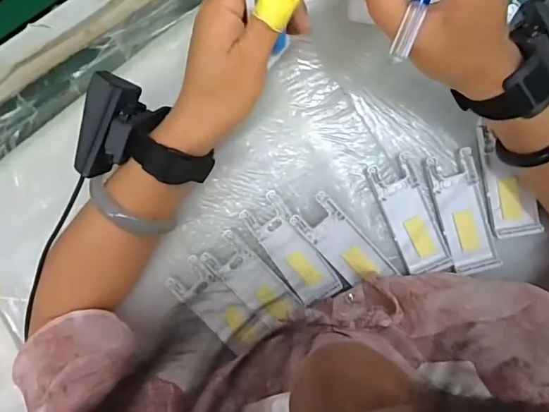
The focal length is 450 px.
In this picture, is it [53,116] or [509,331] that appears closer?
[509,331]

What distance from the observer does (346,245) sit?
39.6 cm

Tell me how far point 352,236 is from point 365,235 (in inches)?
0.44

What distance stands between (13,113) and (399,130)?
0.35 m

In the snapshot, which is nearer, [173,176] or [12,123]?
[173,176]

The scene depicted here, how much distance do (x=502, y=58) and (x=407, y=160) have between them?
12.1cm

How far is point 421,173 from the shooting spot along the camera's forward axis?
0.39 metres

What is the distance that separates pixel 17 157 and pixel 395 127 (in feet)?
1.12

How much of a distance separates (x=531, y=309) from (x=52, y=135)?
1.335ft

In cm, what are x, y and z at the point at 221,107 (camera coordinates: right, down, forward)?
(-3.5, -6.5, 29.6)

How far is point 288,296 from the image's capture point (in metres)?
0.41

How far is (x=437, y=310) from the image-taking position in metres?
0.33

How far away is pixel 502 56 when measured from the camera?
285mm

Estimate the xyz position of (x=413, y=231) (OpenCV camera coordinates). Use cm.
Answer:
(12.3, 2.3, 39.8)

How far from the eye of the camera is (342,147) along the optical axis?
0.39 metres

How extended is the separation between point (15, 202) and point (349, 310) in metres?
0.32

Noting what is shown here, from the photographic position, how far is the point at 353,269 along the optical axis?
15.61 inches

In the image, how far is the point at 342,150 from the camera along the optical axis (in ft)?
1.29

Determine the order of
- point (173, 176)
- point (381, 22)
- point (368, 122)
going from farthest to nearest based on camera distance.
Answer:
point (368, 122), point (173, 176), point (381, 22)

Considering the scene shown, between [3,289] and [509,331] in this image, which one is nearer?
[509,331]

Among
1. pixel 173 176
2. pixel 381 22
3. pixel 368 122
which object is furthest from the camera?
pixel 368 122

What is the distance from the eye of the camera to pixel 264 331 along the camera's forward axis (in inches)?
15.90

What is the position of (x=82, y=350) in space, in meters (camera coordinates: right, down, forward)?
(-0.139, 0.104, 0.326)
